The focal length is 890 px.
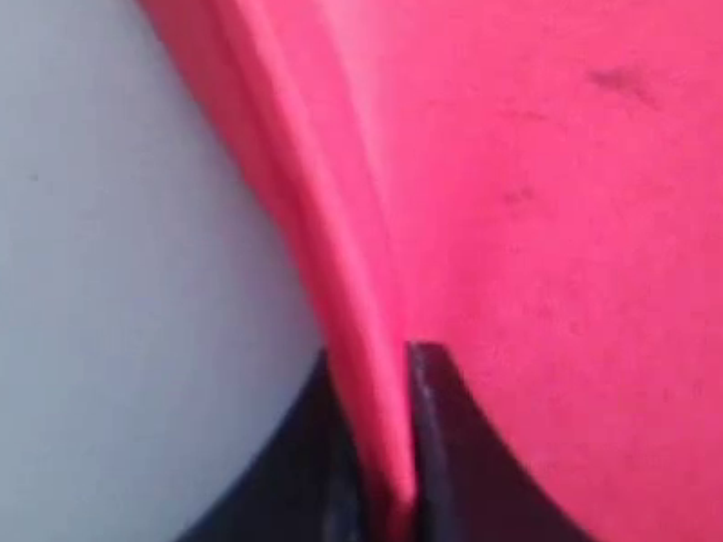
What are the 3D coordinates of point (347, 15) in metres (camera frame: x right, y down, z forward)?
(-0.002, -0.043, 0.146)

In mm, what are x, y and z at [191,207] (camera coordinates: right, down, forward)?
(-26, -10, 136)

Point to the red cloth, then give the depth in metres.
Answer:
(604, 138), 0.143 metres

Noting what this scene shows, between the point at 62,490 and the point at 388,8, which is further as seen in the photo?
the point at 388,8

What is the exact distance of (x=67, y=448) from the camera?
0.412 ft

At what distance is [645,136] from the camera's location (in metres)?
0.143

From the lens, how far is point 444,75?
0.144 metres

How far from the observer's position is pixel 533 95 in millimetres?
144

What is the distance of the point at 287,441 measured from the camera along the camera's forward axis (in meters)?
0.091

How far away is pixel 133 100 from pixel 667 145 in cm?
8.6

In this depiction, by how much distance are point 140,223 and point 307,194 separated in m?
0.025

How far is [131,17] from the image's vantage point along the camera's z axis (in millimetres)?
144

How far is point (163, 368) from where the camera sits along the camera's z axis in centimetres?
13.0

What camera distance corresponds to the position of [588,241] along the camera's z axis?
0.139 metres

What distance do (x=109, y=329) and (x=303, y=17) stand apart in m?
0.058
